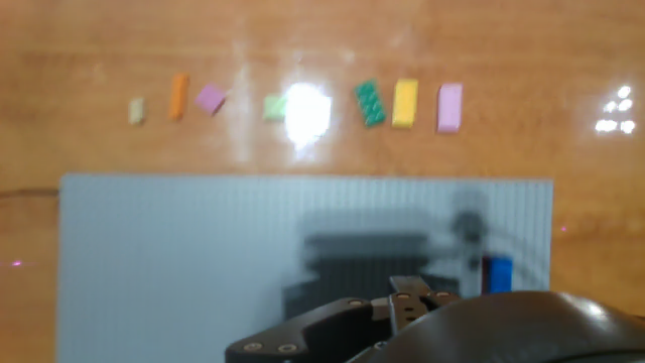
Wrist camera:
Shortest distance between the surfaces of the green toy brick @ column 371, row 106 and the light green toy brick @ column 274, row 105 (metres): 0.05 m
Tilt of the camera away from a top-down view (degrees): 2°
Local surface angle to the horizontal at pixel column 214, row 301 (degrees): 1°
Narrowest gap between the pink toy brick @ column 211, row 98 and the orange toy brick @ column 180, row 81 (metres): 0.01 m
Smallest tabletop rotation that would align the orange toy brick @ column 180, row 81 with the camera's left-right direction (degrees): 85°
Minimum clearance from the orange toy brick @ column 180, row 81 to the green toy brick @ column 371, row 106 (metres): 0.13 m
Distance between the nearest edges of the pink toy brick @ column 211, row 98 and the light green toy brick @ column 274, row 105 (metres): 0.03 m
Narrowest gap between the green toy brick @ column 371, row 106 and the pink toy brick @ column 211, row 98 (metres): 0.10 m
